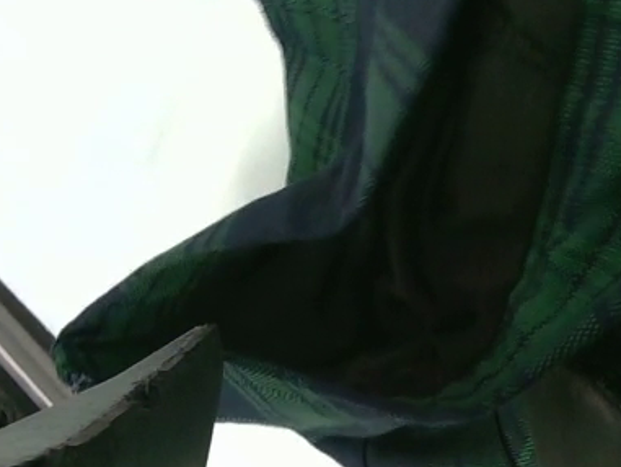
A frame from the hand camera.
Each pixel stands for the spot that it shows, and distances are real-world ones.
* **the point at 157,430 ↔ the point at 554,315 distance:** 7.7 centimeters
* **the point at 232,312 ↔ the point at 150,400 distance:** 6.4 centimeters
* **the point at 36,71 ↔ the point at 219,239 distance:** 23.0 centimeters
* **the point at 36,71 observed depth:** 34.4 centimeters
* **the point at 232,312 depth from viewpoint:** 16.8 centimeters
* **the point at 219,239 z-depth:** 16.5 centimeters
